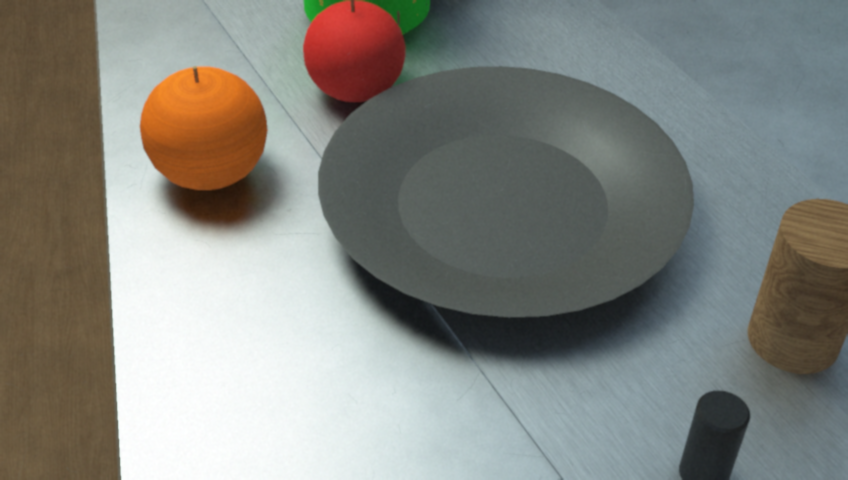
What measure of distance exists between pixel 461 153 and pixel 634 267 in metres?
0.143

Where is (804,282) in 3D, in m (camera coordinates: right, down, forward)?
(0.183, 0.020, 0.558)

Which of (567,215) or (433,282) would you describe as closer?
(433,282)

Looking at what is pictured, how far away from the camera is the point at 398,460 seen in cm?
56.2

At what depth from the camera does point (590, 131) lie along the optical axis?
0.721 m

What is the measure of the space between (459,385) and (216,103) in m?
0.211

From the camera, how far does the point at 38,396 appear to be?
164.8 cm

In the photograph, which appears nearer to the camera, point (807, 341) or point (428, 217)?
point (807, 341)

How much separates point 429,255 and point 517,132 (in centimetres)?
12.2

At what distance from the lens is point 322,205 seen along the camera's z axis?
0.653 metres

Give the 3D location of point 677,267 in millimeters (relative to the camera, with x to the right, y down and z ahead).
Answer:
(143, 15, 654)

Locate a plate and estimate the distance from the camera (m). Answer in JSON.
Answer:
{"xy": [505, 191], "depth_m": 0.691}

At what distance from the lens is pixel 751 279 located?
25.50 inches

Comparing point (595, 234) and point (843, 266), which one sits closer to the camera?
point (843, 266)

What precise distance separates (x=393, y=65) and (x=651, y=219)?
0.190 metres

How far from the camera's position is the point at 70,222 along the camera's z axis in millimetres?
1902

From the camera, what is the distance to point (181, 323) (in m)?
0.622

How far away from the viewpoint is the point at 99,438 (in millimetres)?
1598
